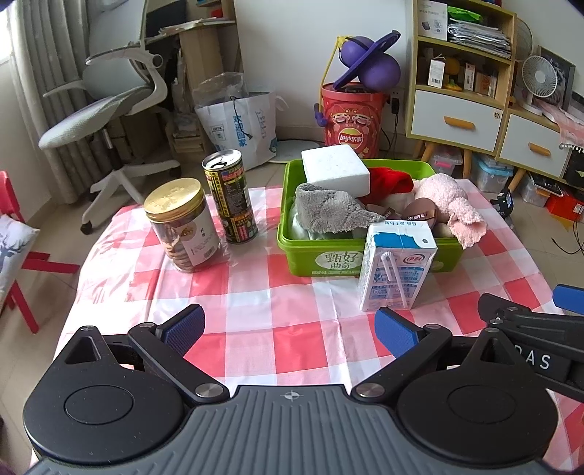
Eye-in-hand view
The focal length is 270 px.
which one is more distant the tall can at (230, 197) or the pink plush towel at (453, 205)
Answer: The tall can sits farther back.
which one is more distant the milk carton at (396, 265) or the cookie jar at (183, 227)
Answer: The cookie jar sits farther back.
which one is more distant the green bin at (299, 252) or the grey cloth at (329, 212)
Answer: The green bin sits farther back.
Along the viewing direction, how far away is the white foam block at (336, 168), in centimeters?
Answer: Around 30.2 cm.
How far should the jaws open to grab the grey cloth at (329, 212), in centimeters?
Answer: About 4.4 cm, judging by the image.
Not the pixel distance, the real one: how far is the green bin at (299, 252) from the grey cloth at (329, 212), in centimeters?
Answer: Approximately 6.6 cm.
